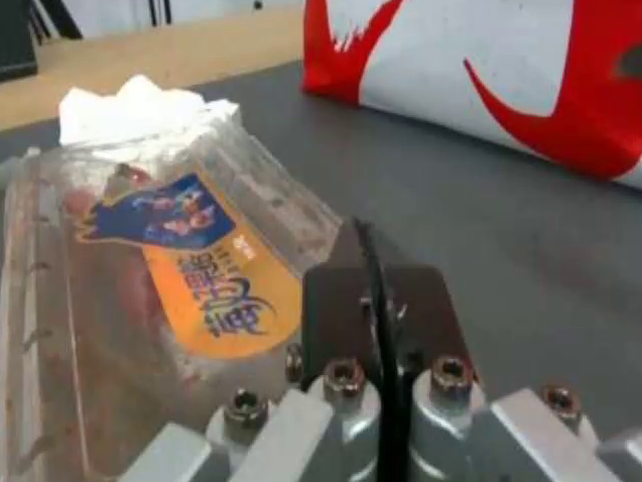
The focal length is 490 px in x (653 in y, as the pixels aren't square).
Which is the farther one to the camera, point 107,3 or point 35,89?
point 107,3

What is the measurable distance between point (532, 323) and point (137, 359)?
5.97 inches

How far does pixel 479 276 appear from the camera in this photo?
0.689 feet

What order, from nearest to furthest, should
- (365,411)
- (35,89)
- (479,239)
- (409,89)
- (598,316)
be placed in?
(365,411) → (598,316) → (479,239) → (409,89) → (35,89)

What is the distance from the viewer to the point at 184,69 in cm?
47.9

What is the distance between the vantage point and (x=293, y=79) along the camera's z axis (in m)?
0.441

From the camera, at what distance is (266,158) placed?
0.301 meters

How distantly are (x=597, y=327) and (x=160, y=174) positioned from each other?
225mm

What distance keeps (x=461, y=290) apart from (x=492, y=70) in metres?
0.112

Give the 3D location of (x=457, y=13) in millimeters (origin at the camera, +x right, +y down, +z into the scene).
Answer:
(74, -92, 264)

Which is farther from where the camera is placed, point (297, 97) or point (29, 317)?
point (297, 97)

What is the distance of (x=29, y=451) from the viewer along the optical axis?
0.152m

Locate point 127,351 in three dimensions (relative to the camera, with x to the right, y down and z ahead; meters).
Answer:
(-0.075, 0.032, 0.187)

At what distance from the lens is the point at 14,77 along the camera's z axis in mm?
473

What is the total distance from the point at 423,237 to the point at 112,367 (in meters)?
0.144

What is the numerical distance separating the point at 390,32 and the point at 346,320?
0.224 metres

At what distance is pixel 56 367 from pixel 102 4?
9.510ft

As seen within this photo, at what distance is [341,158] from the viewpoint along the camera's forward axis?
0.306 meters

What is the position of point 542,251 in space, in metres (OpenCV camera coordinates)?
(0.102, 0.004, 0.223)

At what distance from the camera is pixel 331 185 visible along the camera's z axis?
0.918 ft

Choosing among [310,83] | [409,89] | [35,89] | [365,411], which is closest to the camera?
[365,411]

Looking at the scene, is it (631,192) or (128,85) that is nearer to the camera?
(631,192)

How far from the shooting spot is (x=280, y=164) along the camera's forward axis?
0.301m
